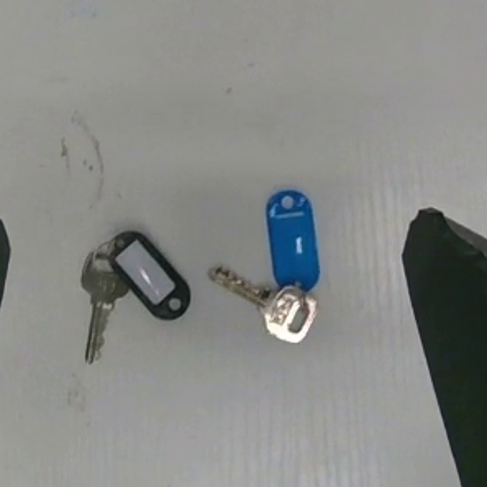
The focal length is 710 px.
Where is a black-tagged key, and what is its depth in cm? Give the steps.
Position in the image: (143, 266)
Edge pixels: (115, 236), (181, 314)
Apparent size = sqrt((181 - 115)^2 + (314 - 236)^2) = 102 px
Real size: about 4.9 cm
Distance = focal length * real size / apparent size = 710 * 4.9 / 102 = 34.1 cm
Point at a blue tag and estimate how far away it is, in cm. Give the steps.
Position in the image: (287, 207)
Edge pixels: (285, 190), (299, 286)
Apparent size = sqrt((299 - 285)^2 + (286 - 190)^2) = 97 px
Real size: about 4.5 cm
Distance = focal length * real size / apparent size = 710 * 4.5 / 97 = 32.9 cm
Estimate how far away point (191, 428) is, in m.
0.334
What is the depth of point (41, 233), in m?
0.348
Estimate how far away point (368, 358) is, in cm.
33.0
